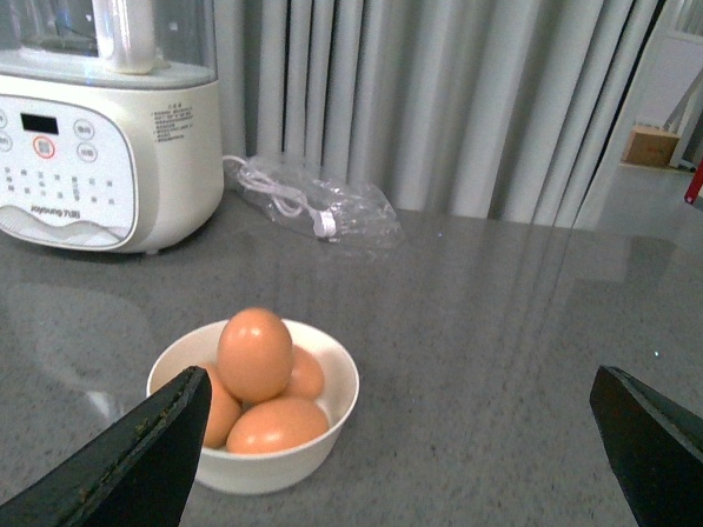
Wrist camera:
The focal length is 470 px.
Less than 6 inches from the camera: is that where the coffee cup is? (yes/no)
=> Not in view.
How far does the camera sit from the spot at pixel (266, 206)? Round it. Don't use digits.
=> Twenty-four inches.
round white bowl visible? (yes/no)
=> Yes.
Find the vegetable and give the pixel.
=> Not found.
